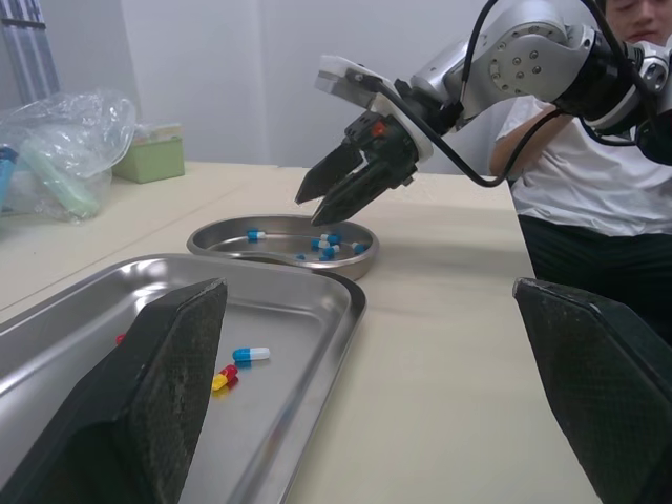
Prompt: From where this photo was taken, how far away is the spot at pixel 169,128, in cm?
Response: Approximately 69.3 centimetres

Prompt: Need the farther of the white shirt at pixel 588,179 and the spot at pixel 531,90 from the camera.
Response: The white shirt at pixel 588,179

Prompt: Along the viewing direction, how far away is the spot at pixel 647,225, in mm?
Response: Approximately 918 millimetres

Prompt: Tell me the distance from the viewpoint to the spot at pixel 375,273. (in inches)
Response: Approximately 14.3 inches

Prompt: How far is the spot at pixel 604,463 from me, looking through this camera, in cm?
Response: Approximately 6.9 centimetres

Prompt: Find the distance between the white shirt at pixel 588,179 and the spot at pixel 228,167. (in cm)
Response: Approximately 79.2 centimetres

